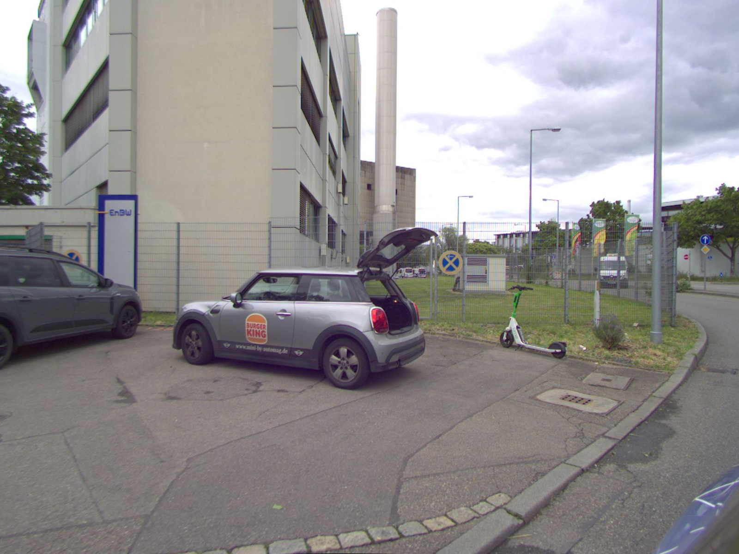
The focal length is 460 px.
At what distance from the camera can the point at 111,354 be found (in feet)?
22.8

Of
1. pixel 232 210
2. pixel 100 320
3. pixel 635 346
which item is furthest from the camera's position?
pixel 232 210

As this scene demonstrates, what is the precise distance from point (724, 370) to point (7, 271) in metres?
10.7

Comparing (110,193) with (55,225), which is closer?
(110,193)

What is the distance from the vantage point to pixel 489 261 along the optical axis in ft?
73.6

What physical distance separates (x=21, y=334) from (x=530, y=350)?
8048mm

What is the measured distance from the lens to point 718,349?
9.34 meters

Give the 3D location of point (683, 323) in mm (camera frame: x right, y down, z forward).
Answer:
(7704, 1110, 11831)

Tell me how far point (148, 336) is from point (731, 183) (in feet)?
216

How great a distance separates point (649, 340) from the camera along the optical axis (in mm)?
8887

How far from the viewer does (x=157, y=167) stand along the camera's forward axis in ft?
44.8

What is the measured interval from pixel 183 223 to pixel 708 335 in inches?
534

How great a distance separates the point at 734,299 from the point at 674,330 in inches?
526

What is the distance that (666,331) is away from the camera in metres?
10.6

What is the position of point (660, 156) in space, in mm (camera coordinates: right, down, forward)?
(5558, -2238, 9147)

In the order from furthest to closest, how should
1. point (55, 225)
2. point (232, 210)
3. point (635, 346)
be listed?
point (55, 225)
point (232, 210)
point (635, 346)

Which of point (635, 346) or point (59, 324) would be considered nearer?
point (59, 324)

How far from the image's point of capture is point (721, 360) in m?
8.20

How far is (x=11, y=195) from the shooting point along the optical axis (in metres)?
26.1

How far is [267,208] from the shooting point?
44.5 ft

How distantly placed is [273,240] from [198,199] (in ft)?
8.81

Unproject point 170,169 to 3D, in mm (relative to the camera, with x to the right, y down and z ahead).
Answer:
(-6088, -3176, 13634)
